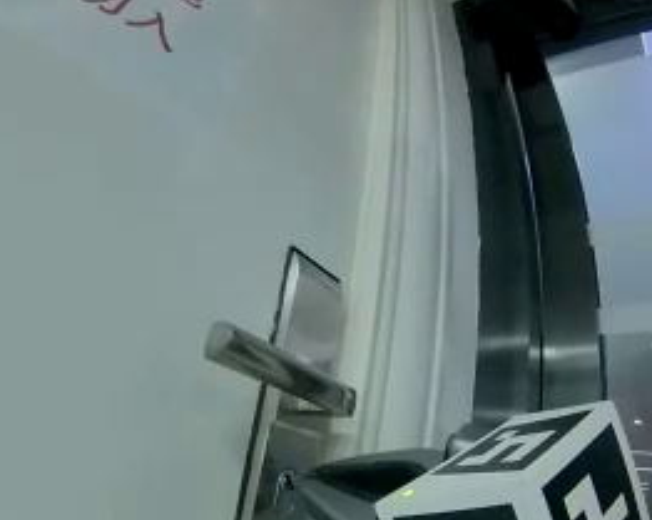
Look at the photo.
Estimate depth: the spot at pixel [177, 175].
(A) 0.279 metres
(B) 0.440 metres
A
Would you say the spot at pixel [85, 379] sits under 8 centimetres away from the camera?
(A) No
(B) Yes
A
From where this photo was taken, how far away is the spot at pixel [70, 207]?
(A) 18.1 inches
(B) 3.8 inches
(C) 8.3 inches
C
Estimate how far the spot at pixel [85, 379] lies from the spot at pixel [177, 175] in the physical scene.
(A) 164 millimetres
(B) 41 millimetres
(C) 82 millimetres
A
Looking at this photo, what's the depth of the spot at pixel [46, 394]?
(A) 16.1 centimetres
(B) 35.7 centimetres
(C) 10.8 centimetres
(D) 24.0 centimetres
A
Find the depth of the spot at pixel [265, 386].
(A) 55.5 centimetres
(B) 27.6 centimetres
B
